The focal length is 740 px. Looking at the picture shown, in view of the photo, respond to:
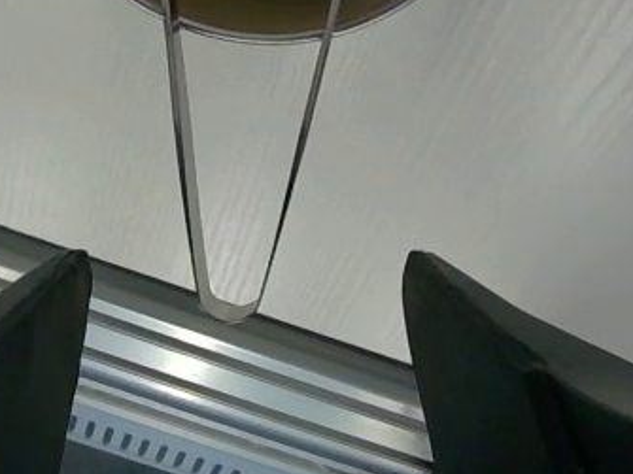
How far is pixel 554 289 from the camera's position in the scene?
0.323m

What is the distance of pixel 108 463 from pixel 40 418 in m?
0.363

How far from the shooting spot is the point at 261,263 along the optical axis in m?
0.328

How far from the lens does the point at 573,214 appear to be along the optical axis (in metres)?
0.295

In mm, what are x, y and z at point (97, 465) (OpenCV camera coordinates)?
(-134, 139, 454)

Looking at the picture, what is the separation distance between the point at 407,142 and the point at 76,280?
0.168 meters

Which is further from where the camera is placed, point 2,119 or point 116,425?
point 116,425

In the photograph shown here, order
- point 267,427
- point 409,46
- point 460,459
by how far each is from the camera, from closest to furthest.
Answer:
point 460,459 < point 409,46 < point 267,427

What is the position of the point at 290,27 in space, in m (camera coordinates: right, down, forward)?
(-0.007, -0.054, 0.186)

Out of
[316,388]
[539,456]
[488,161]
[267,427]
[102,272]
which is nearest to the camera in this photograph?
[539,456]

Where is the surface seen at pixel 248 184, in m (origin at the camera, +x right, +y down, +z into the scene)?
(-0.028, -0.022, 0.300)

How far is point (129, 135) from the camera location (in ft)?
0.944

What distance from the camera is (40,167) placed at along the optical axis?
304 mm

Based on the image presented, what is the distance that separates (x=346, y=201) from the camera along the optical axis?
0.300 meters

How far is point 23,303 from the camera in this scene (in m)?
0.109

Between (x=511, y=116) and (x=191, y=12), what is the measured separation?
13.2 cm

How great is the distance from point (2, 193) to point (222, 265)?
0.102 m

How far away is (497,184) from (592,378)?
0.208 m

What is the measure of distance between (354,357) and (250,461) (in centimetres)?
10.8

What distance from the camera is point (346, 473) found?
16.89 inches

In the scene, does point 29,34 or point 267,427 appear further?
point 267,427

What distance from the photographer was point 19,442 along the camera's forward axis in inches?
4.11

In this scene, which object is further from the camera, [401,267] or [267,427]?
[267,427]
